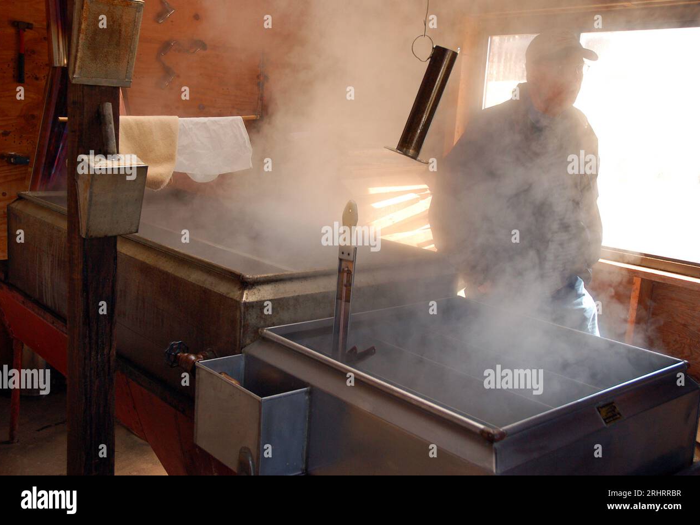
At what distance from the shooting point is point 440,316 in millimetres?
2035

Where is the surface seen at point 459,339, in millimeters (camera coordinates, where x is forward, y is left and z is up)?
(1897, -340, -239)

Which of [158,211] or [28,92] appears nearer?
[158,211]

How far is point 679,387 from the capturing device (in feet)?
4.89

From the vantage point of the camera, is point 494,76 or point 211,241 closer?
point 211,241

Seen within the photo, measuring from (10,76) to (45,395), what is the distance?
2.11 metres

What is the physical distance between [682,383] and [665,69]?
2.94m

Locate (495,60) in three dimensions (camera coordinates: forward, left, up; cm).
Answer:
(475, -113, 158)

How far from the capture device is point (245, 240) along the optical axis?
94.7 inches

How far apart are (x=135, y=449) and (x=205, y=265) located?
227 cm

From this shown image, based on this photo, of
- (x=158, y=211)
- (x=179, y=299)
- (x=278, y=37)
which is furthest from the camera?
(x=278, y=37)

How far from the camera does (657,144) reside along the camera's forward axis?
3897 millimetres

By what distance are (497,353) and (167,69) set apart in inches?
128

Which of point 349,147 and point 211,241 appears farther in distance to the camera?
point 349,147

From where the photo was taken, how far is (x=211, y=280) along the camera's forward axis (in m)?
1.78

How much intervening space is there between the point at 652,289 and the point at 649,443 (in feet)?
9.12

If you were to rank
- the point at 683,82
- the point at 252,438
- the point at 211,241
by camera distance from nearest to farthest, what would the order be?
the point at 252,438 < the point at 211,241 < the point at 683,82

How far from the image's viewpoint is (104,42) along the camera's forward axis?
1.36 metres

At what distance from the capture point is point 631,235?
4071mm

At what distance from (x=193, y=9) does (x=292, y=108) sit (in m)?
0.93

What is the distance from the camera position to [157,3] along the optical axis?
3981mm

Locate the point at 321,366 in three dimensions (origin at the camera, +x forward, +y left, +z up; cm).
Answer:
(145, 7, -25)

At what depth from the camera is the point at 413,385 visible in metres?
1.68
